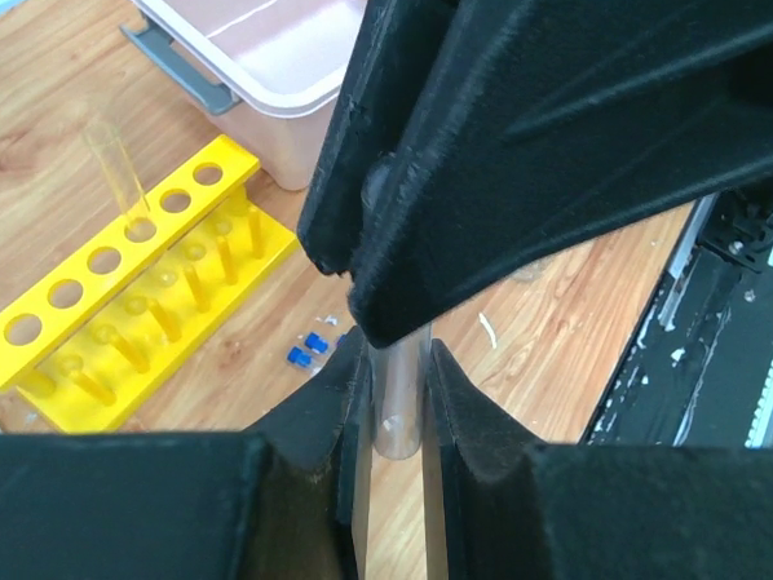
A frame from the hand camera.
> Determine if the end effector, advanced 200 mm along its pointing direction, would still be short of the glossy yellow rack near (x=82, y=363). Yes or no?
no
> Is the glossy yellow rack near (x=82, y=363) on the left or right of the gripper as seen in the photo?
left
